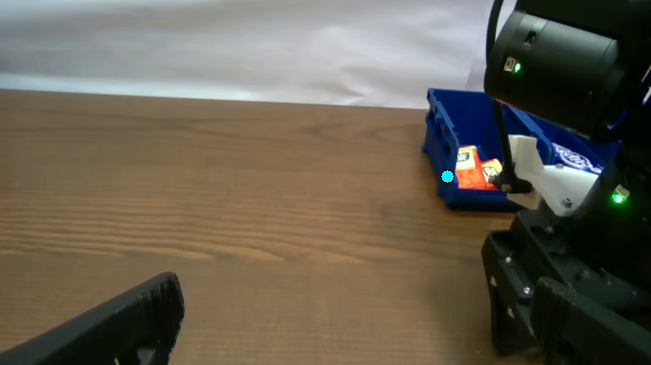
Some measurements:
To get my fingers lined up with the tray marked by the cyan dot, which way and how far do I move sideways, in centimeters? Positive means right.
+8.8

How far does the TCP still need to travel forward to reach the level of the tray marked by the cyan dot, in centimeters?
27.7

